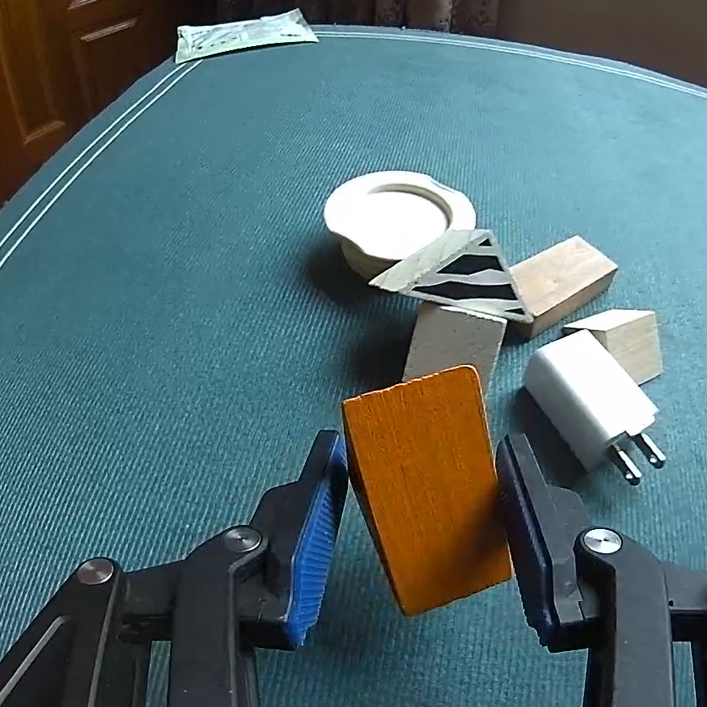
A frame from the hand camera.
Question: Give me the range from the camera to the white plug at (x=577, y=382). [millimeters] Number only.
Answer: 160

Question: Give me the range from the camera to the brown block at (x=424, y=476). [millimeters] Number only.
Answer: 98

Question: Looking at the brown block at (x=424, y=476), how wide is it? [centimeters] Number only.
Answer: 2.8

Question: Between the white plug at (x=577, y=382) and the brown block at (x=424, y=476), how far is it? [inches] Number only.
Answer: 3.2

